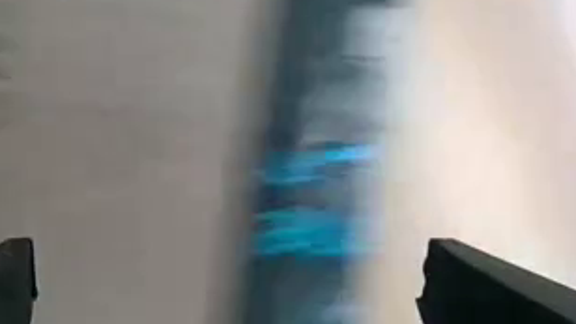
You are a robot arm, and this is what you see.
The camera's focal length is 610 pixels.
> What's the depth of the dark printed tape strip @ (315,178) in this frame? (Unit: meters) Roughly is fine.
About 0.17 meters from the camera.
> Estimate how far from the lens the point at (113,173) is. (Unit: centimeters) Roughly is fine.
That's 15 centimeters.
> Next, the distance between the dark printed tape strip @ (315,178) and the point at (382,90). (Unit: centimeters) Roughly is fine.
approx 3 centimeters
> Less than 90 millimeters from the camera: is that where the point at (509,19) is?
Nope.
